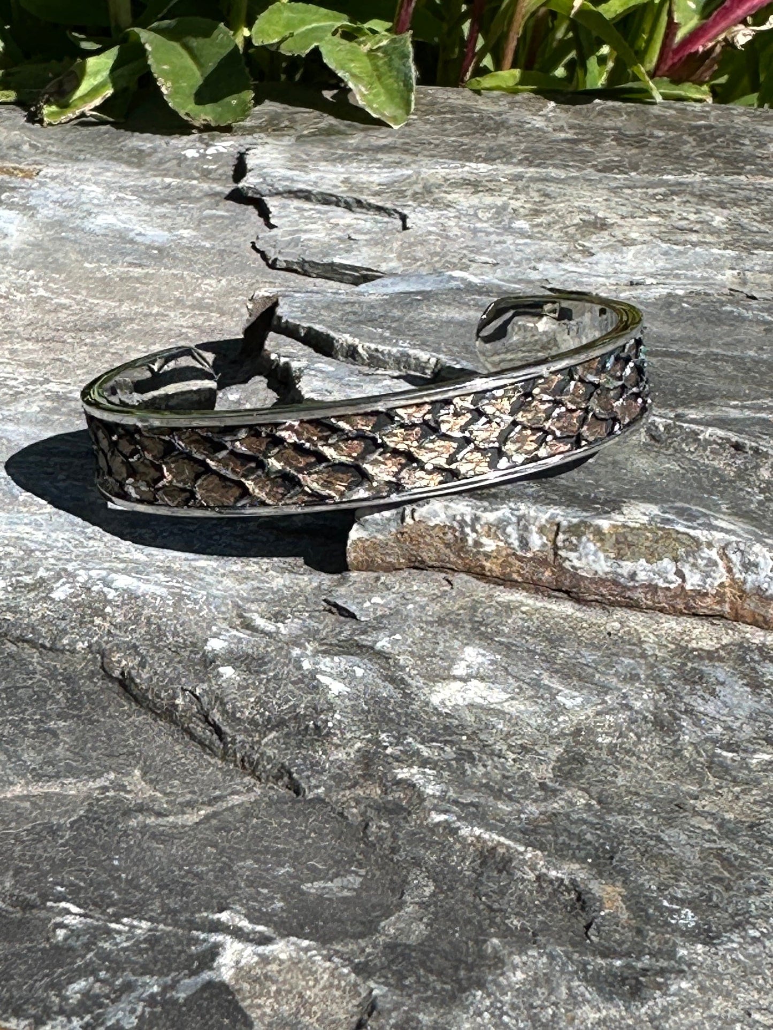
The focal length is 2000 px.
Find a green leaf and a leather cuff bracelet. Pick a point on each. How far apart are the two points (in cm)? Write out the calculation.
Green leaf: pixel (198, 70), depth ~ 33.5 cm
Leather cuff bracelet: pixel (383, 434), depth ~ 22.6 cm
Gap across the image ~ 7.2 cm
Depth gap = 33.5 - 22.6 = 10.9 cm
Straight-line distance = sqrt(gap across the image**2 + depth gap**2) = sqrt(7.2**2 + 10.9**2) = 13.1 cm
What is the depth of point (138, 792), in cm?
19.1
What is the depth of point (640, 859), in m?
0.18
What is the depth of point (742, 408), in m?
0.24
